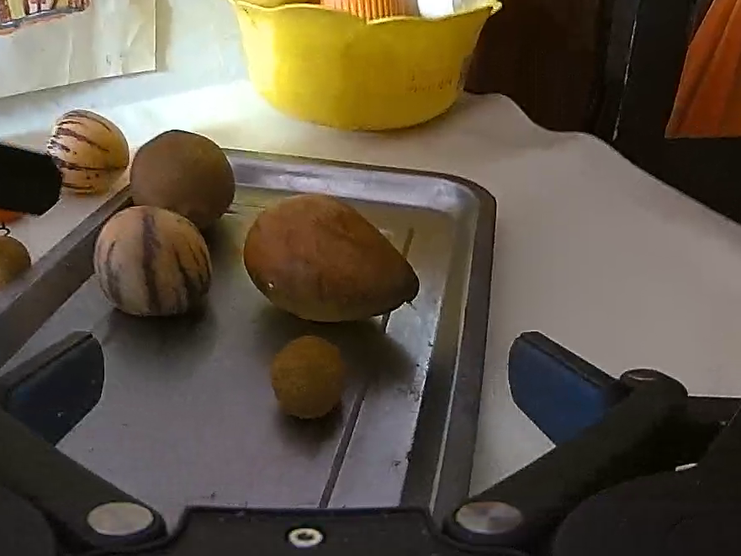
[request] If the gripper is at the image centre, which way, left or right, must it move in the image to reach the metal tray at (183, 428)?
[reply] left
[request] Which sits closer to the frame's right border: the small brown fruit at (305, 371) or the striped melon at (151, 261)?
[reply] the small brown fruit
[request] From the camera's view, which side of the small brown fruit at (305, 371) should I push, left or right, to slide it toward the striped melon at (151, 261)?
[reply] right
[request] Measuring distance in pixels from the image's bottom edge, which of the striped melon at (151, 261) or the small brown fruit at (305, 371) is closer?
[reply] the small brown fruit
